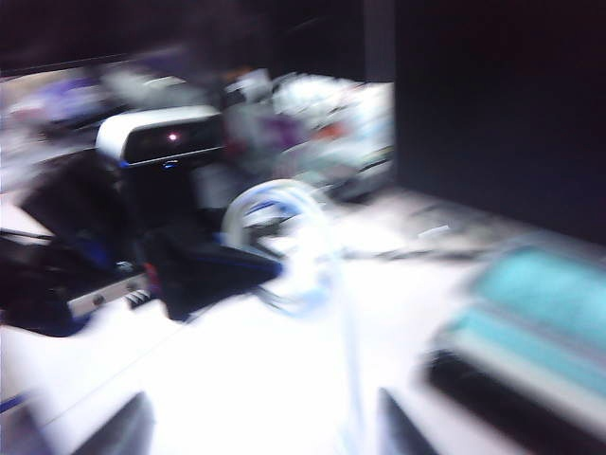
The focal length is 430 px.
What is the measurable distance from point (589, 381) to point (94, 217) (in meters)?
0.438

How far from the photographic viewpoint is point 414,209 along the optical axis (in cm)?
80.1

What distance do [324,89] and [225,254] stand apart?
78.9 cm

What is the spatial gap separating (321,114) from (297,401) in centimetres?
63.5

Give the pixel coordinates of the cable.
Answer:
(283, 241)

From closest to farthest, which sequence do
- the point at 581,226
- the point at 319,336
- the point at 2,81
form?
the point at 581,226, the point at 319,336, the point at 2,81

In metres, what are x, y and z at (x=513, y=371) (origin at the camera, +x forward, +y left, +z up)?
(0.438, -0.208, -0.147)

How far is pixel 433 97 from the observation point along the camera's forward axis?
1.383 feet

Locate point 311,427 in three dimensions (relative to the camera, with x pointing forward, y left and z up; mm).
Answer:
(484, -4, -226)

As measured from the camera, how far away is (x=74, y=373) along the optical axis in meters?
0.603

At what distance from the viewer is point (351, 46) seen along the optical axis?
808mm

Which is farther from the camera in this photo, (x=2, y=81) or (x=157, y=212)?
(x=2, y=81)

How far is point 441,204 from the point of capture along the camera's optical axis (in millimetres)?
485

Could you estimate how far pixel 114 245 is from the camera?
1.024 feet

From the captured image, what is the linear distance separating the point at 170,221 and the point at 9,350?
57.2 cm

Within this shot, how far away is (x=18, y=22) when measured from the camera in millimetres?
1127

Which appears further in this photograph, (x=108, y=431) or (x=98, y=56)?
(x=98, y=56)

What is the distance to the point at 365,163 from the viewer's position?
2.831 feet
